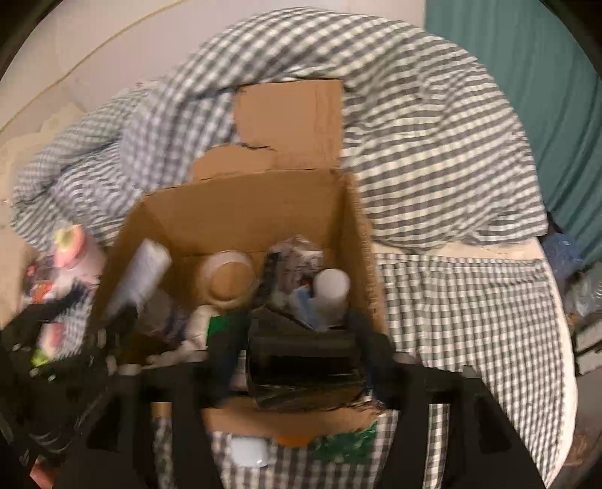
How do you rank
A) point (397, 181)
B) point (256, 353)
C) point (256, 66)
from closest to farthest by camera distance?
1. point (256, 353)
2. point (256, 66)
3. point (397, 181)

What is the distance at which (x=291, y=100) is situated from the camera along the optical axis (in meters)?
0.199

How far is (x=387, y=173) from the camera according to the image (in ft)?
0.757

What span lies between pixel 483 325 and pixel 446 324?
71 mm

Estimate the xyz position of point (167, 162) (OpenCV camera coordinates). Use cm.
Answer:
(-18.1, -12.2, 26.6)

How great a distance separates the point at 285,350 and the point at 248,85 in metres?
0.242

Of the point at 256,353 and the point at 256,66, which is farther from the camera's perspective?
the point at 256,66

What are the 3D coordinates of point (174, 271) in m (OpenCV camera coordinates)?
(-0.193, 0.031, 0.323)

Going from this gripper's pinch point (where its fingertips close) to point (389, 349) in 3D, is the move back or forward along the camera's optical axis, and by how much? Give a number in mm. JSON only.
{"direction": "back", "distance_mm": 46}

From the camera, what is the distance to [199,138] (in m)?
0.239

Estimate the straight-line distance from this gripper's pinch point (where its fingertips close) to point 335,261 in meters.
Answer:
0.202

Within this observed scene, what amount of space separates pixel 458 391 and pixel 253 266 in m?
0.309

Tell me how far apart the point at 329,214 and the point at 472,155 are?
0.645ft

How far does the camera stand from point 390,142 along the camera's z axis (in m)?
0.214

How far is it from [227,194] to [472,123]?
313 mm

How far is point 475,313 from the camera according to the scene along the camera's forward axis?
255 mm

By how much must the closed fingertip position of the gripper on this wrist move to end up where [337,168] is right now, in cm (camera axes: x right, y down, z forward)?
(4.1, -12.6, 11.1)

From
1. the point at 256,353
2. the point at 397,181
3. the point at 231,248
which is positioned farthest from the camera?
the point at 231,248

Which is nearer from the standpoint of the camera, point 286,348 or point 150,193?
point 286,348

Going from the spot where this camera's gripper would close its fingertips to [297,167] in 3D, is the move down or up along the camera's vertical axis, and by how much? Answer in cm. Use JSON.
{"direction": "up", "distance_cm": 12.7}

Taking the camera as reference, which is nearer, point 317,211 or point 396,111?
point 396,111

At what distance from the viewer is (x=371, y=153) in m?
0.230

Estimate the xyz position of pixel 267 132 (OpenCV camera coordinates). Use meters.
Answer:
(-0.033, -0.126, 0.221)

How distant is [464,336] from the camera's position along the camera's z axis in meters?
0.243

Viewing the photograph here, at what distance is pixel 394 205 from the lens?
25.3 centimetres

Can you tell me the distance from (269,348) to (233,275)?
0.250m

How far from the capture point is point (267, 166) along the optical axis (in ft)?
0.801
